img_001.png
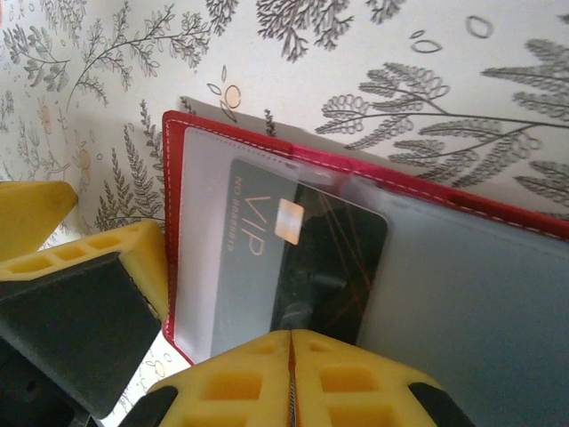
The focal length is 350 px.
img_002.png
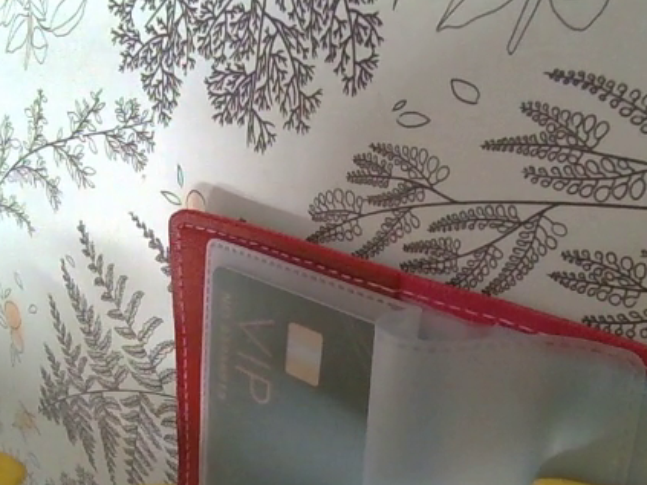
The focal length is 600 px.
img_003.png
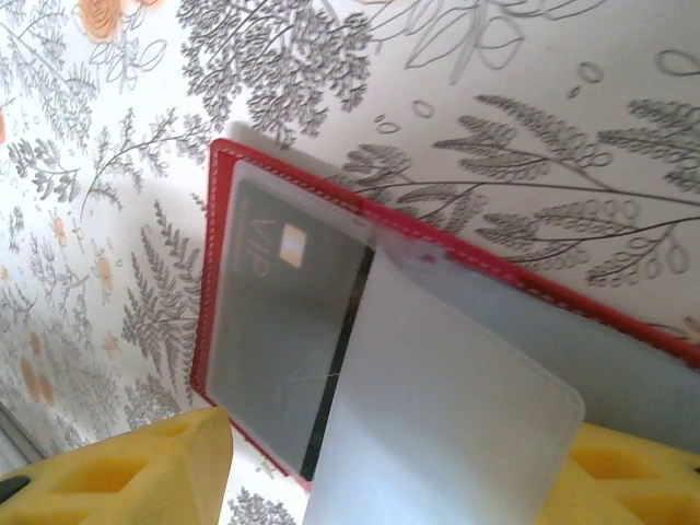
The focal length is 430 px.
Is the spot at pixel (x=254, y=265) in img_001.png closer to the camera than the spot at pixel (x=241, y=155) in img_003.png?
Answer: yes
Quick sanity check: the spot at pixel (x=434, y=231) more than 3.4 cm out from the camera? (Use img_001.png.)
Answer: yes
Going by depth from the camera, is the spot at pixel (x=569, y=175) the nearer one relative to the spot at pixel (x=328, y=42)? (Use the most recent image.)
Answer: yes
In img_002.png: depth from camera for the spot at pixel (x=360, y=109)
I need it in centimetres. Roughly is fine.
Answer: 11 cm
